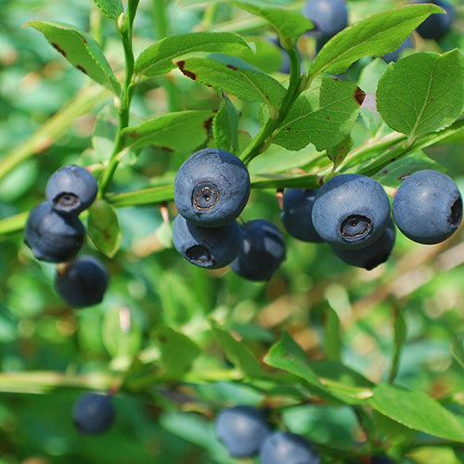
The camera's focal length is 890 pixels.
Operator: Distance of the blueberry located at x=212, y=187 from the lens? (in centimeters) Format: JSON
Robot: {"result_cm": 9.7}
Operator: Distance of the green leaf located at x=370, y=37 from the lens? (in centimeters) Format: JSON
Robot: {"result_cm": 9.3}
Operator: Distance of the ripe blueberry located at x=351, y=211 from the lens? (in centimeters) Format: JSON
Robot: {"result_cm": 9.8}
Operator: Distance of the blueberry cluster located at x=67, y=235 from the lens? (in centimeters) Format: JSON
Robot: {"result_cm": 12.0}
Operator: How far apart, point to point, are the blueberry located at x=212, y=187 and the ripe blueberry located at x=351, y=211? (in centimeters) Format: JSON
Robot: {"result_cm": 1.6}
